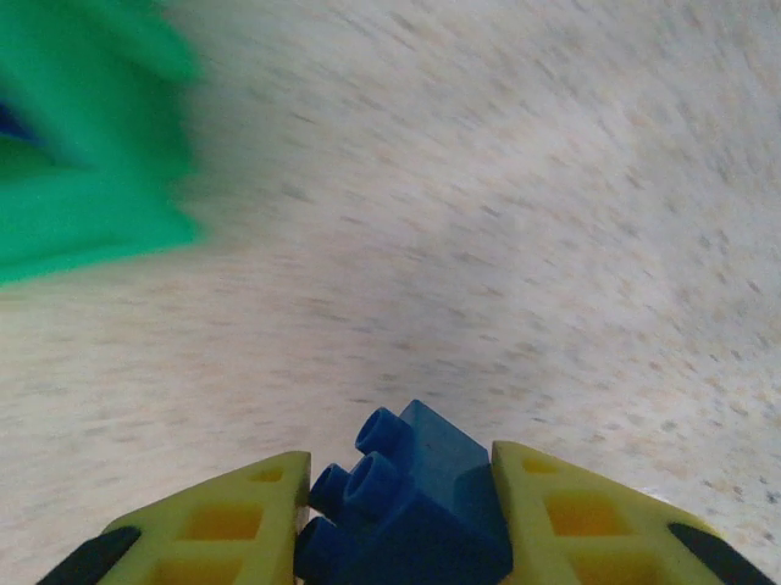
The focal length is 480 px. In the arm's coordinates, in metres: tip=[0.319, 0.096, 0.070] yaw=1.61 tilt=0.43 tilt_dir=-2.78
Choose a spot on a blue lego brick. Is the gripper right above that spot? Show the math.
Blue lego brick: pixel (415, 500)
Spot straight below the gripper: (399, 474)
Offset right in the picture ≈ 0.006 m
Offset up in the picture ≈ 0.006 m, ignoring height (the point only appears below the landing spot because of the viewpoint)
Picture right, in the arm's axes = (cos(yaw), sin(yaw)) = (cos(1.61), sin(1.61)) = (-0.039, 0.999)
Picture up, in the arm's axes = (-sin(yaw), cos(yaw)) = (-0.999, -0.039)
Move = offset right × picture right + offset up × picture up = 0.006 × (-0.039, 0.999) + 0.006 × (-0.999, -0.039) = (-0.006, 0.006) m
Goal = tip + move = (0.319, 0.096) + (-0.006, 0.006) = (0.313, 0.102) m
Length of the move = √((-0.006)² + 0.006²) = 0.008 m
Lined up (within 0.02 m)? 0.008 < 0.02, so yes
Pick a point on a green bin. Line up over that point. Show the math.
Green bin: pixel (86, 183)
Spot straight below the gripper: (399, 474)
Offset right in the picture ≈ -0.069 m
Offset up in the picture ≈ 0.060 m
Picture right, in the arm's axes = (cos(yaw), sin(yaw)) = (cos(1.61), sin(1.61)) = (-0.039, 0.999)
Picture up, in the arm's axes = (-sin(yaw), cos(yaw)) = (-0.999, -0.039)
Move = offset right × picture right + offset up × picture up = -0.069 × (-0.039, 0.999) + 0.060 × (-0.999, -0.039) = (-0.057, -0.071) m
Goal = tip + move = (0.319, 0.096) + (-0.057, -0.071) = (0.262, 0.025) m
Length of the move = √((-0.057)² + (-0.071)²) = 0.091 m
Lined up already (within 0.02 m)? 0.091 ≥ 0.02, so no
